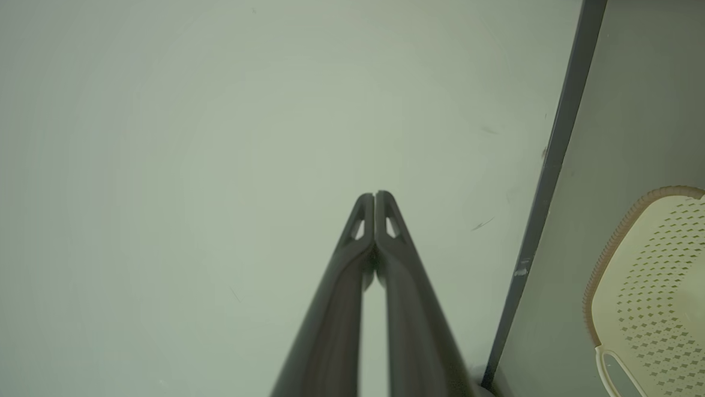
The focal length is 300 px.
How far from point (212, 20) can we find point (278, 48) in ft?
0.334

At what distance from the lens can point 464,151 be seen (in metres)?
0.606

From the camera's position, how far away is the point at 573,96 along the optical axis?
539 mm

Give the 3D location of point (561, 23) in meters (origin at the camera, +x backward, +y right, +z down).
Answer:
(-0.477, 0.367, -0.307)

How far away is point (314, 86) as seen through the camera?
0.495 metres

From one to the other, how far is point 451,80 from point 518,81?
0.441 feet

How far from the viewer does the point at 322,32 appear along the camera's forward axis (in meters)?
0.460

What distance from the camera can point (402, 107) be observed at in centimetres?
53.9

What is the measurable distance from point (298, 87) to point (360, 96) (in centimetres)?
10.9

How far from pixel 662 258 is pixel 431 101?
420 mm

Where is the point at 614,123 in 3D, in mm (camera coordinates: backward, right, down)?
(-463, 443, -127)

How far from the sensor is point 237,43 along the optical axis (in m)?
0.450

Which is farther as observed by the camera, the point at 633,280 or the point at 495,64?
the point at 495,64

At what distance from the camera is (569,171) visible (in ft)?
1.912

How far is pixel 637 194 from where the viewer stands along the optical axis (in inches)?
17.29

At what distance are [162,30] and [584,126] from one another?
74.2 centimetres

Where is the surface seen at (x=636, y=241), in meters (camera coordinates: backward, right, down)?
(-0.356, 0.368, 0.056)

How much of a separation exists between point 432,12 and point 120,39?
1.587ft

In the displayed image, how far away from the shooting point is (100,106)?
0.469 metres
